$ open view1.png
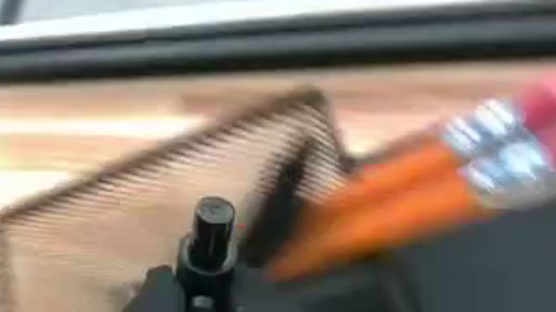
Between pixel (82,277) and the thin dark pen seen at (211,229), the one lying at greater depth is pixel (82,277).
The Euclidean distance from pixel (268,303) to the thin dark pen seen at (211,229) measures 0.6 inches.
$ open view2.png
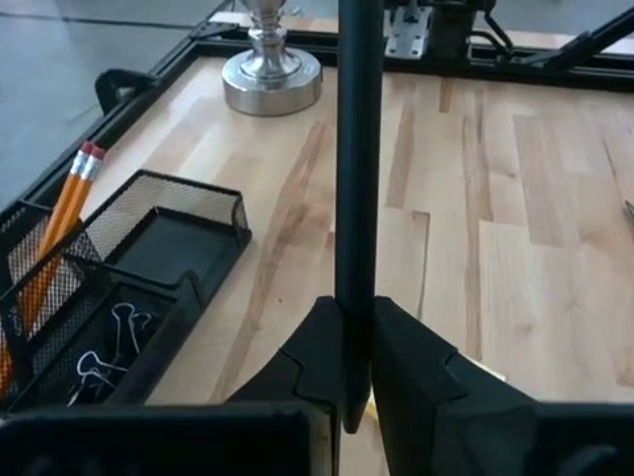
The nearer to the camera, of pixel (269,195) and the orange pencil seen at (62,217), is the orange pencil seen at (62,217).
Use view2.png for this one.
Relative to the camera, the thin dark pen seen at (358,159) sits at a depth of 3.9 inches.
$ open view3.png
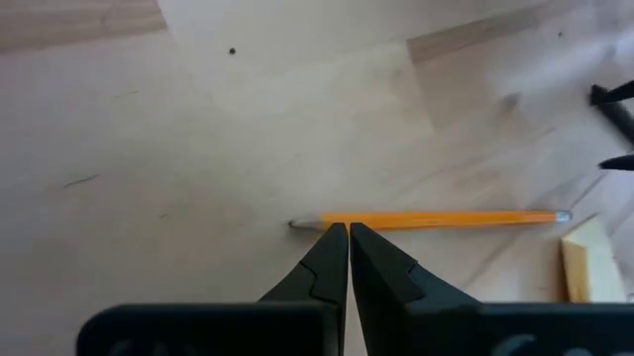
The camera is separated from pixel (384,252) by 3.2 inches.
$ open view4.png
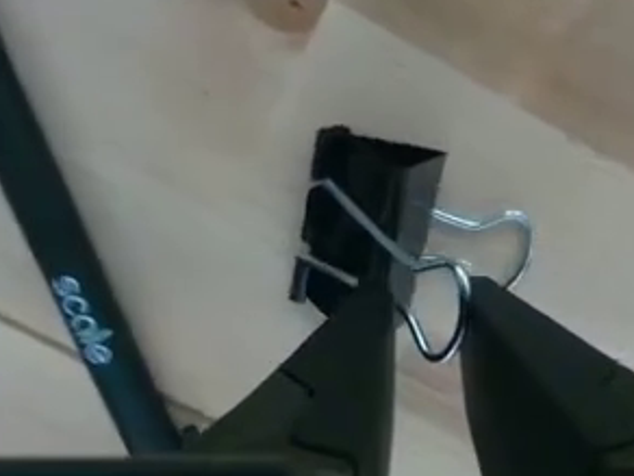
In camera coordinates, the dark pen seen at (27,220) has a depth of 5.0 inches.
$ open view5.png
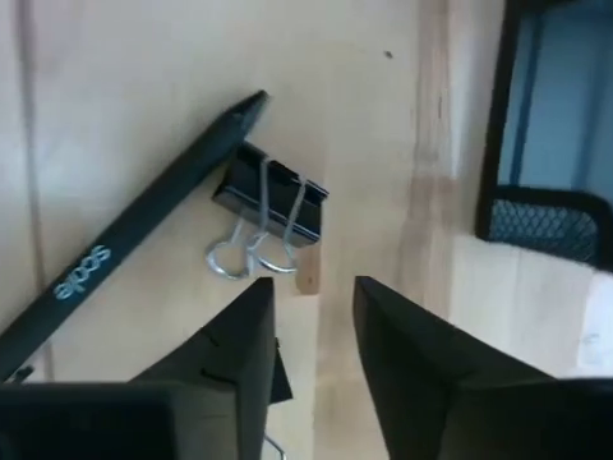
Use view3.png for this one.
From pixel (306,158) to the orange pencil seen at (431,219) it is 2.6 inches.
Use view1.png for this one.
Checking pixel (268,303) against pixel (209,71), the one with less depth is pixel (268,303).
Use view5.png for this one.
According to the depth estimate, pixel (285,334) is 5.7 inches from the camera.
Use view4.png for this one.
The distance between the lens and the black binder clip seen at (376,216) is 4.5 inches.
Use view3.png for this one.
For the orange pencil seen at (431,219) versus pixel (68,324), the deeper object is the orange pencil seen at (431,219).
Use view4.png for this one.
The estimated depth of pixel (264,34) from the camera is 4.5 inches.
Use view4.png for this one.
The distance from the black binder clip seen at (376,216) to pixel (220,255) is 1.3 inches.
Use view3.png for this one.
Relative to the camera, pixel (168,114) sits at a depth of 3.8 inches.
